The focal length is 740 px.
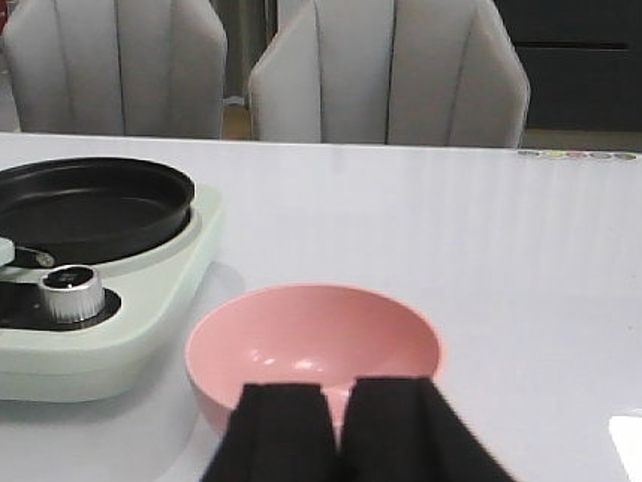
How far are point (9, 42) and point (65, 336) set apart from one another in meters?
1.413

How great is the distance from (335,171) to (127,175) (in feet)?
0.945

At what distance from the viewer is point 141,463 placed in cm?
38.1

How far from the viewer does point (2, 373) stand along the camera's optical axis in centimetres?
37.8

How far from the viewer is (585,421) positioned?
0.420m

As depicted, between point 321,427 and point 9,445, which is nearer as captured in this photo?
point 321,427

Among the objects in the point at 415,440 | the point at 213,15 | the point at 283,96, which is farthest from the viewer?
the point at 213,15

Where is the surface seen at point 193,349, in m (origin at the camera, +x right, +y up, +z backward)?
(-0.064, -0.054, -0.370)

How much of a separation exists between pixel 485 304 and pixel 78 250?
286mm

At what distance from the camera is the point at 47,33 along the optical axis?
5.405ft

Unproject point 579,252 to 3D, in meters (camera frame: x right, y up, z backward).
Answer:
(0.220, -0.009, -0.628)

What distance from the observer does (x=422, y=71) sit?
4.265 ft

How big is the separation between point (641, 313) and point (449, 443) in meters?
0.491

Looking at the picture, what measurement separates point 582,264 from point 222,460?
56.3 cm

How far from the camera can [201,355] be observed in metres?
0.375

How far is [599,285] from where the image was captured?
1.883 feet

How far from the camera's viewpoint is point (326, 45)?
4.293 feet

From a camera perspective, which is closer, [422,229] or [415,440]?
[415,440]

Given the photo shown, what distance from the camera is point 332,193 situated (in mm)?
744

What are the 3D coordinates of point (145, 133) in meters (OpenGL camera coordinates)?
(-0.426, 0.261, -1.794)

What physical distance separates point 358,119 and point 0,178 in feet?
2.856

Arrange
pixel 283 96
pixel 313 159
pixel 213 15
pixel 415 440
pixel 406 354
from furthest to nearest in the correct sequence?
pixel 213 15 > pixel 283 96 > pixel 313 159 > pixel 406 354 > pixel 415 440
